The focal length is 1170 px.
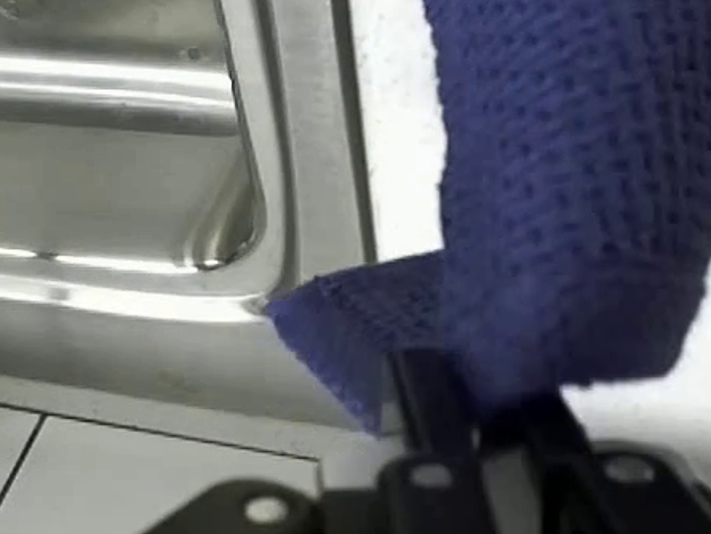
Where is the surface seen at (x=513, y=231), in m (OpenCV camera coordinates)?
(0.020, -0.004, 0.150)

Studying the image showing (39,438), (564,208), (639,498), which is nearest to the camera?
(639,498)

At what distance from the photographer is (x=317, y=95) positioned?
44.3cm

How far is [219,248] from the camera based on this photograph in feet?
1.765

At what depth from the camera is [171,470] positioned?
64.8 cm

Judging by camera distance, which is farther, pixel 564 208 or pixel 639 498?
pixel 564 208

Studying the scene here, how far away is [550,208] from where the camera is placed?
14.8 cm

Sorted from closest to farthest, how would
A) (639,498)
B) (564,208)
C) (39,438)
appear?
(639,498) < (564,208) < (39,438)

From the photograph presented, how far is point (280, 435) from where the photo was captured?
634 mm

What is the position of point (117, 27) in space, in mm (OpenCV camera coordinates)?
(-104, -103, 504)

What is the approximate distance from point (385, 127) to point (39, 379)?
11.95 inches

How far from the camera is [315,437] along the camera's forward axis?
0.625m

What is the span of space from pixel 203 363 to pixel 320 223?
0.467 ft

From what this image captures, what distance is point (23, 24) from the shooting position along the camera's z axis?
0.519m

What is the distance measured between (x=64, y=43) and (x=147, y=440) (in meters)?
0.244

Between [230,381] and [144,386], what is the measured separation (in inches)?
2.26

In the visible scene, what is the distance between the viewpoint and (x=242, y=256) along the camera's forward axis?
0.526 meters

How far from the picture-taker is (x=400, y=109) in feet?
1.468

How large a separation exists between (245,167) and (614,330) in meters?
0.389

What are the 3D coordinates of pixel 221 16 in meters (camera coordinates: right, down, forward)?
(-0.049, -0.090, 0.425)

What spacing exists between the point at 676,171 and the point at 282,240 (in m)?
0.362
